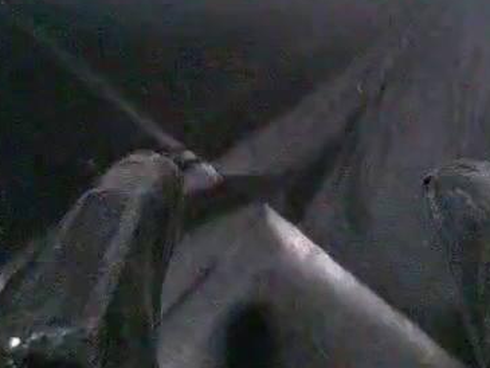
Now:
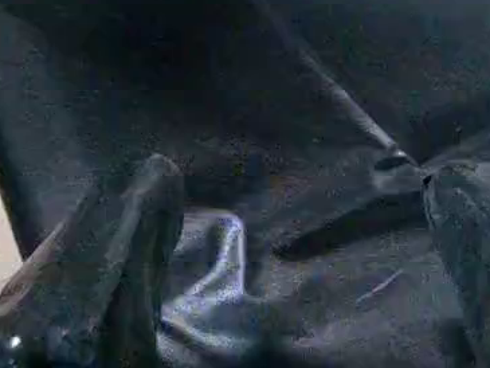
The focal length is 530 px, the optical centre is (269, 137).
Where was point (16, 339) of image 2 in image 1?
on the gripper
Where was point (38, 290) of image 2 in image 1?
on the gripper
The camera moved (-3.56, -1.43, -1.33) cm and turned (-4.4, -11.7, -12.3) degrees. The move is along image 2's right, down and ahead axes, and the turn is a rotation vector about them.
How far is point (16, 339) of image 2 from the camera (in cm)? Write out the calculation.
Match in image 1: it moves with the camera, so can't triangulate
Estimated depth ≈ 5.9 cm
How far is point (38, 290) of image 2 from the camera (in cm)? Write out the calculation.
Match in image 1: it moves with the camera, so can't triangulate
Estimated depth ≈ 6.6 cm
